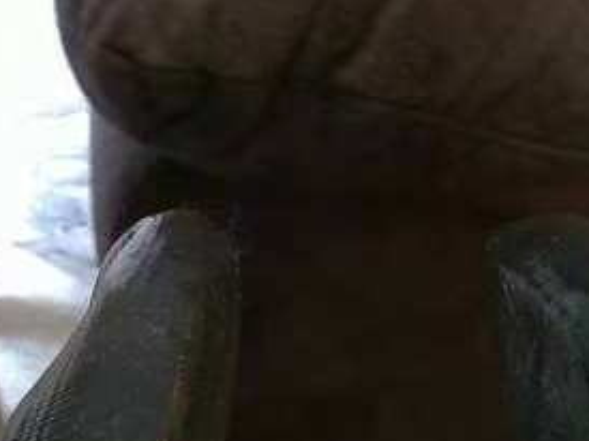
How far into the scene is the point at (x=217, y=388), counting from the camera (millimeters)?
73 millimeters from the camera.
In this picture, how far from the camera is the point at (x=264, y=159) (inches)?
Close to 10.6 inches.
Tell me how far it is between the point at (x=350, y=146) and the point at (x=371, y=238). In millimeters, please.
Approximately 77 millimeters.
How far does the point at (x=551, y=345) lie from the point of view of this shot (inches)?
Its depth is about 3.0 inches.
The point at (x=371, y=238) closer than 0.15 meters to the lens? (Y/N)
N
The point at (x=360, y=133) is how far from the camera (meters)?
It's 0.263 meters away.
